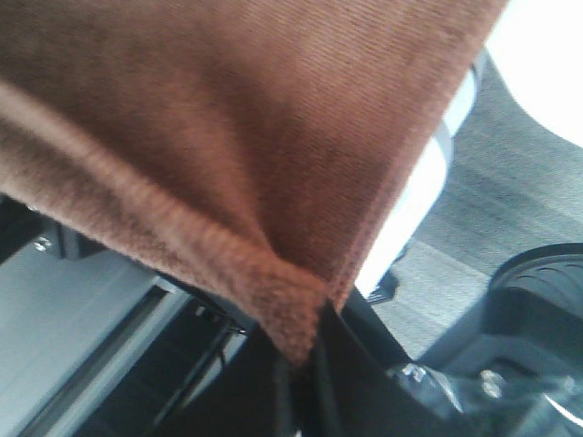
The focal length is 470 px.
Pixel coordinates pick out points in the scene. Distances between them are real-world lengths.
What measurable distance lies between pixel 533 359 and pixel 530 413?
22mm

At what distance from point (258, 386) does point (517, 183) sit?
109.9 cm

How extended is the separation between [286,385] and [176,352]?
1.083 feet

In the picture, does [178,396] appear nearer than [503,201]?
Yes

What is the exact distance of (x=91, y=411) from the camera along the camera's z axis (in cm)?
34.1

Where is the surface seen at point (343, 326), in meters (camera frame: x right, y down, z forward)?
(0.011, 0.022, 0.097)

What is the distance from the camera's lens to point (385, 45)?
0.146 meters

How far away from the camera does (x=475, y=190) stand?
3.587 ft

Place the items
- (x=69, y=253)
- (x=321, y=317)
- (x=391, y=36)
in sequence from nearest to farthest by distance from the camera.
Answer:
1. (x=321, y=317)
2. (x=391, y=36)
3. (x=69, y=253)

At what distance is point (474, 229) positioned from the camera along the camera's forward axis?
3.773 ft

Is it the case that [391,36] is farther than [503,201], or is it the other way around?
[503,201]

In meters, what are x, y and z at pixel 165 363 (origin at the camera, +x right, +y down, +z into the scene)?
(-0.099, 0.114, 0.374)

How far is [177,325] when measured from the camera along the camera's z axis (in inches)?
15.79

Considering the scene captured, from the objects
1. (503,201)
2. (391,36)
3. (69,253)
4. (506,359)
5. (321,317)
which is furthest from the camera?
(503,201)

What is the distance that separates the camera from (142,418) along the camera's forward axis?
33.9cm

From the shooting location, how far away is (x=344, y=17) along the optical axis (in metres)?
0.150

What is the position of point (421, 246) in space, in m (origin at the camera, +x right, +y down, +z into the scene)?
(0.346, 0.075, 1.244)

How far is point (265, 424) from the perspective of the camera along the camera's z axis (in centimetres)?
6.5

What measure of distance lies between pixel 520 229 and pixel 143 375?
986mm

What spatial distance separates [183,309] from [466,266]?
3.202 ft

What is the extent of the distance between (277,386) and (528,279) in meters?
1.119

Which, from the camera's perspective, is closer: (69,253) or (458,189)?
(69,253)

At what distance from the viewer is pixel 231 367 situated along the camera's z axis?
82 millimetres
